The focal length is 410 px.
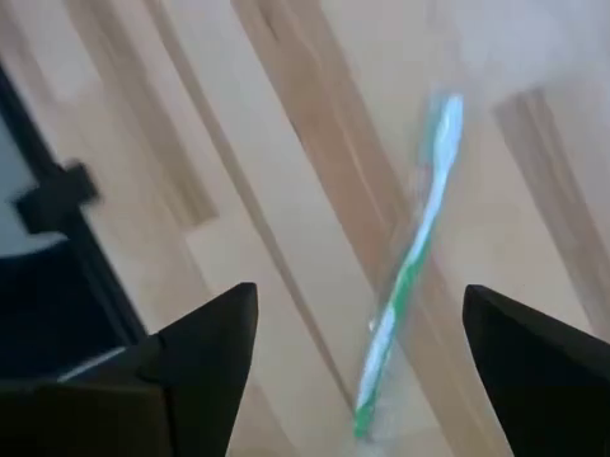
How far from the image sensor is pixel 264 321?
0.240m

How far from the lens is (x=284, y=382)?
24.3 centimetres

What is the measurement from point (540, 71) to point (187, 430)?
199 mm

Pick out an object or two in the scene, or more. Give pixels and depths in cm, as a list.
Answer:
- loose green toothbrush (408,274): 21.3 cm

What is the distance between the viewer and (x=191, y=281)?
9.81 inches

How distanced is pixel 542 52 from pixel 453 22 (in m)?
0.042

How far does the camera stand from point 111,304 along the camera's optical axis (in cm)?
26.6

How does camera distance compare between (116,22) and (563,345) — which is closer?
(563,345)

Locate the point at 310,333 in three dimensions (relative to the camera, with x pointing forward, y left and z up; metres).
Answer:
(0.234, -0.004, -0.059)

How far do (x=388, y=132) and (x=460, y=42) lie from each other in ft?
0.171

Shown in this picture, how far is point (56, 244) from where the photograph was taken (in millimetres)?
272

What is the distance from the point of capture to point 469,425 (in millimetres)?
217

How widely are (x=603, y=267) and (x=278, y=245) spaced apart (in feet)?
0.527

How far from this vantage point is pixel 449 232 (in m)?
0.204

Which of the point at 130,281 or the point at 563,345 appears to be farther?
the point at 130,281

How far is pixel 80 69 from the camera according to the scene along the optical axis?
246 mm

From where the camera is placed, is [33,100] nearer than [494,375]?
No

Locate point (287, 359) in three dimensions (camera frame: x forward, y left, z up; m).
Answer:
(0.240, 0.010, -0.077)
